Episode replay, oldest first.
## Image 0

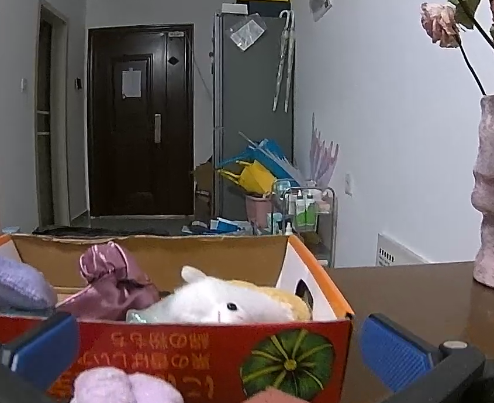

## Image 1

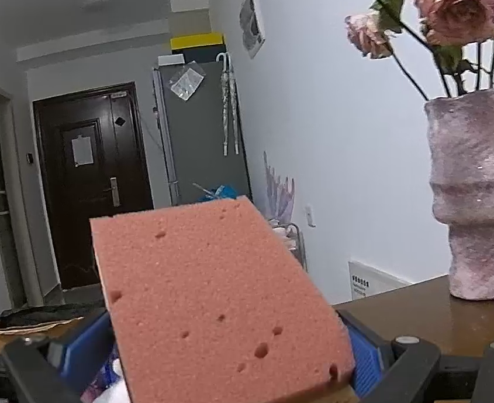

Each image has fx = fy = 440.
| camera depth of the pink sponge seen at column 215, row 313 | 12 cm |
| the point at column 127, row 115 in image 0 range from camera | 461 cm |
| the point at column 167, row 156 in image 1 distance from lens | 295 cm |
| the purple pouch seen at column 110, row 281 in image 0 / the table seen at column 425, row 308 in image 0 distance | 33 cm |
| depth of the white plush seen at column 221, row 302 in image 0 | 27 cm |
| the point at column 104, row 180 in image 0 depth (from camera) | 469 cm |
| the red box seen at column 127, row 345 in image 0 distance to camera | 24 cm |
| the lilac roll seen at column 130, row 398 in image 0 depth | 19 cm |
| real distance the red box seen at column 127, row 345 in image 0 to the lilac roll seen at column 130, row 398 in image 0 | 5 cm |
